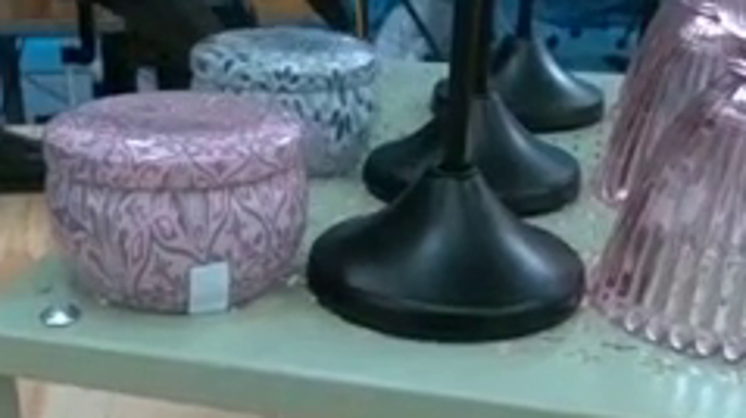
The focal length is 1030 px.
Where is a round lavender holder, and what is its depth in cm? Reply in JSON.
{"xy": [176, 163], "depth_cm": 21.8}
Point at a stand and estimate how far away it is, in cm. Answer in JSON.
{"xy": [432, 269], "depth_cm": 22.9}
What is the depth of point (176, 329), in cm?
23.1
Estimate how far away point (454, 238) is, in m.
0.233
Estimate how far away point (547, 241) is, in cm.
24.3
